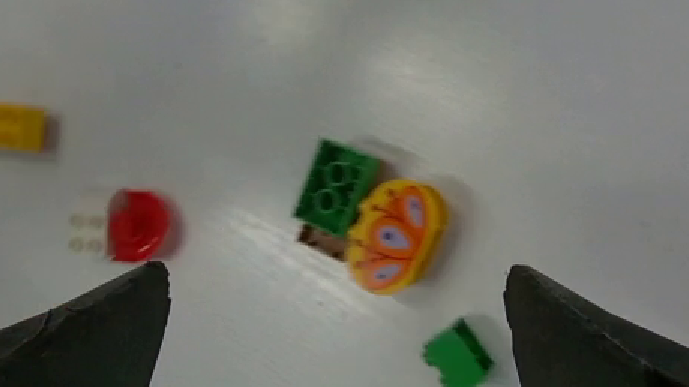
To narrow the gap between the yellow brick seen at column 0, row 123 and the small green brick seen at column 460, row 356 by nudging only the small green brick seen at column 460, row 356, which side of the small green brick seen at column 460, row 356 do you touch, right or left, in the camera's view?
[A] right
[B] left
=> A
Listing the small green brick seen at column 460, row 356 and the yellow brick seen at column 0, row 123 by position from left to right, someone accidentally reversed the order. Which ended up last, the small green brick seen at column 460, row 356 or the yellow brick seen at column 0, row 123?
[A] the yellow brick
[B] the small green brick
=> A
